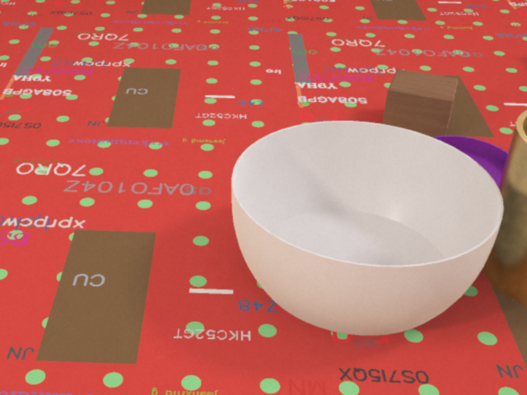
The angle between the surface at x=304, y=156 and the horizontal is 82 degrees.
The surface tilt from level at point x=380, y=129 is 88 degrees.
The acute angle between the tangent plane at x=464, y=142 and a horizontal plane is 87 degrees.
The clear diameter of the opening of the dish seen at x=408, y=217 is 13.0cm.
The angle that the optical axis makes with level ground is 34 degrees.
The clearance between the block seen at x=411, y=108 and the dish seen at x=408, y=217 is 9.4cm.
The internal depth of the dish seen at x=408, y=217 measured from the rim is 5.2cm.
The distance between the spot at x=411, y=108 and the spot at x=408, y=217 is 11.2cm.
